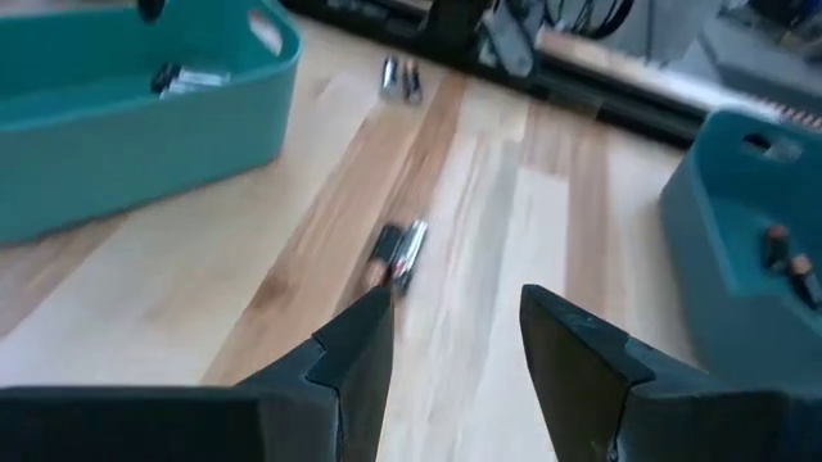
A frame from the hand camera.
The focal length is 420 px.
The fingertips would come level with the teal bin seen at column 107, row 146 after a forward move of 10.1 cm.
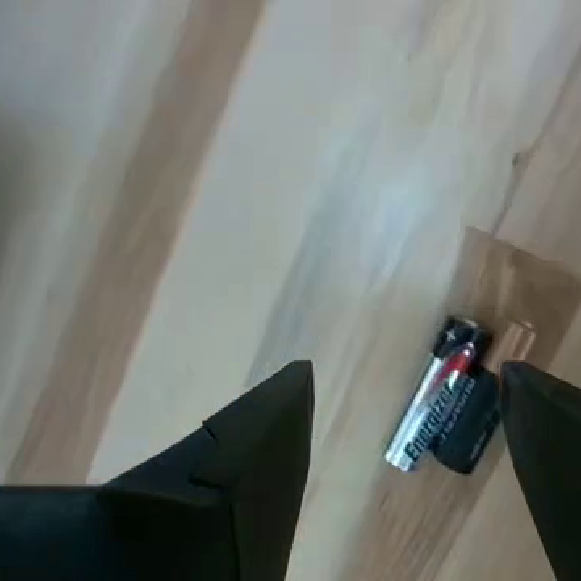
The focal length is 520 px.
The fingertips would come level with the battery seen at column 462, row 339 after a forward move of 4.3 cm.
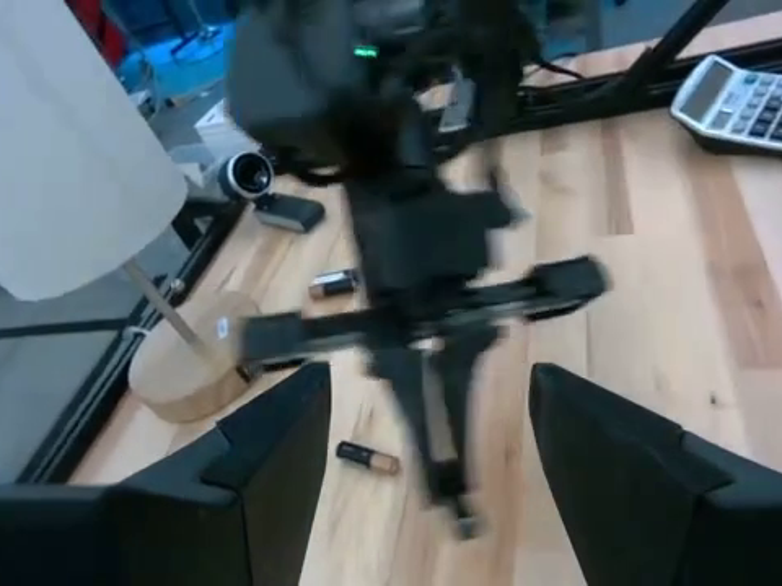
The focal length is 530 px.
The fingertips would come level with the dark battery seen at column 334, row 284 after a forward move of 41.2 cm.
